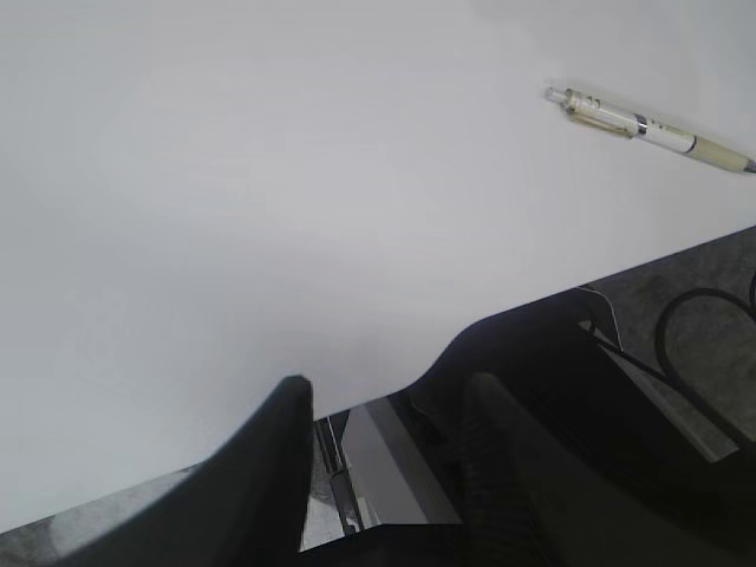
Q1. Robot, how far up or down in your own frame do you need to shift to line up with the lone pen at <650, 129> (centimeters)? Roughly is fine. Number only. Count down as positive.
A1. -2

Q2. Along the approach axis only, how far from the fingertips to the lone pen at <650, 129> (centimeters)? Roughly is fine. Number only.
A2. 25

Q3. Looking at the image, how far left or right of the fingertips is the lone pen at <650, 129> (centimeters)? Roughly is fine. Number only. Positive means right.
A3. +16

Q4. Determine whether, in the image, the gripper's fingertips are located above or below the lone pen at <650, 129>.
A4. below

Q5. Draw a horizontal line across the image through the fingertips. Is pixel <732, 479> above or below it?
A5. below

